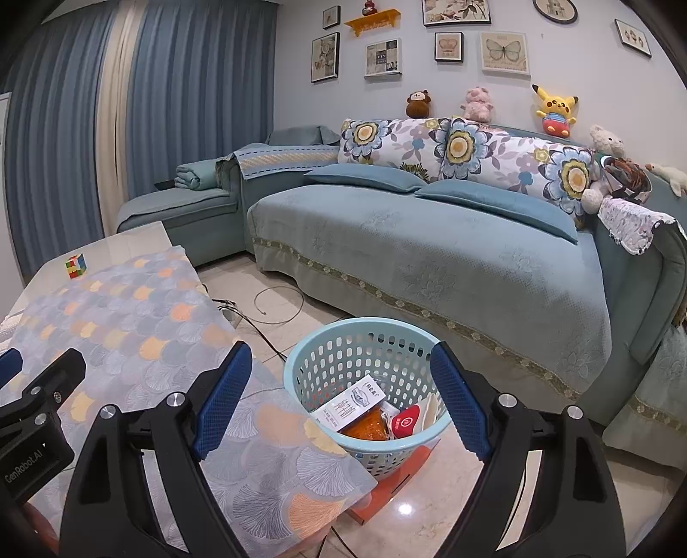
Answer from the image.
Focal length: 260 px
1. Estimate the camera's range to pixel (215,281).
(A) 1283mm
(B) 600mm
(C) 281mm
(A)
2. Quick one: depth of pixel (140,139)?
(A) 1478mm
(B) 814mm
(A)
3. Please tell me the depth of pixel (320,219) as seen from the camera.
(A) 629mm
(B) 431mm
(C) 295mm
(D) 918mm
(D)
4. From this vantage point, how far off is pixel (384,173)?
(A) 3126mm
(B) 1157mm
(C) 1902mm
(B)
